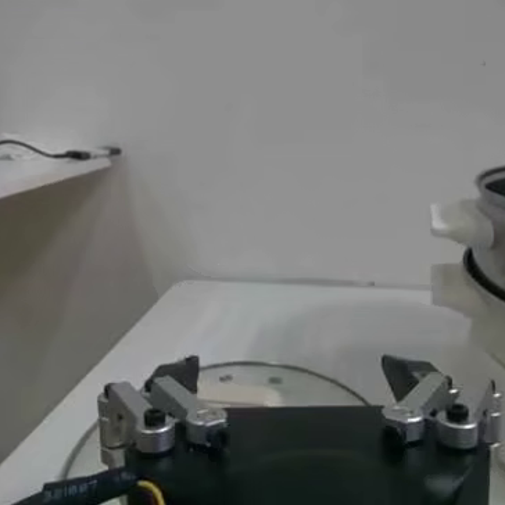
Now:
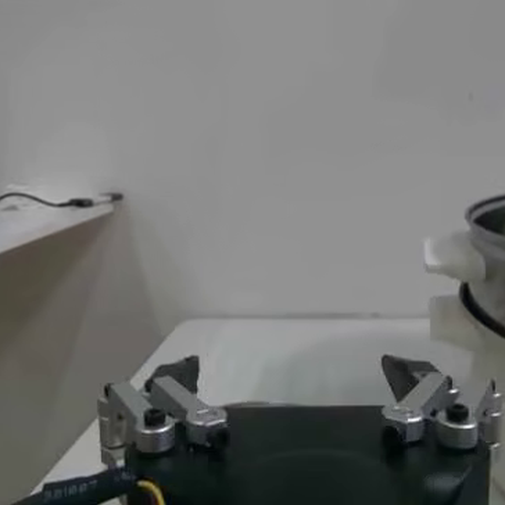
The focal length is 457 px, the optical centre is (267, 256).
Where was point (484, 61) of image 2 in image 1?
[501, 27]
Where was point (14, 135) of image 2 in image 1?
[9, 81]
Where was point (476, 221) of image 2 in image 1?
[487, 187]
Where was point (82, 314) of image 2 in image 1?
[76, 269]
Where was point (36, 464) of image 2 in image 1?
[26, 416]
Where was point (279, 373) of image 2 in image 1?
[274, 335]
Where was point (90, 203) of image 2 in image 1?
[88, 156]
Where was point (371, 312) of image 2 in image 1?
[367, 280]
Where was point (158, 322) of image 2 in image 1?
[153, 281]
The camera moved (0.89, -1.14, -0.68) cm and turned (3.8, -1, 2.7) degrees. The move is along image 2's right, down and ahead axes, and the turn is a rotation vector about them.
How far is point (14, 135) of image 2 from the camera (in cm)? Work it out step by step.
Same point in image 1: (9, 81)
Lens distortion: small
With the camera's turn undone = (9, 81) rotated by (-3.8, 1, -2.7) degrees = (18, 128)
Parallax in y = 128 - 135 = -7 px, too small to triangulate
Estimated depth ≈ 78.5 cm
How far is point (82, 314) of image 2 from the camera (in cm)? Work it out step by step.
Same point in image 1: (76, 269)
Lens distortion: small
With the camera's turn undone = (76, 269) rotated by (-3.8, 1, -2.7) degrees = (86, 308)
Parallax in y = 308 - 314 = -6 px, too small to triangulate
Estimated depth ≈ 85.8 cm
